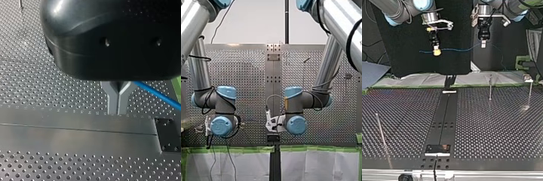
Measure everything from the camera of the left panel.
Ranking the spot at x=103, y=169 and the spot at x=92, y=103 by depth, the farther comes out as the spot at x=92, y=103.
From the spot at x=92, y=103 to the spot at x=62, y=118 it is 3.7 inches.
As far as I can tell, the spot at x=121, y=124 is 22.5 inches from the camera.
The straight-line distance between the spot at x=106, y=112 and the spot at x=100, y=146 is 4.2 inches.
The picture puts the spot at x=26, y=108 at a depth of 22.7 inches.
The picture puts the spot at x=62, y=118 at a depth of 22.3 inches.
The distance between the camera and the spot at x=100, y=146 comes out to 20.5 inches.
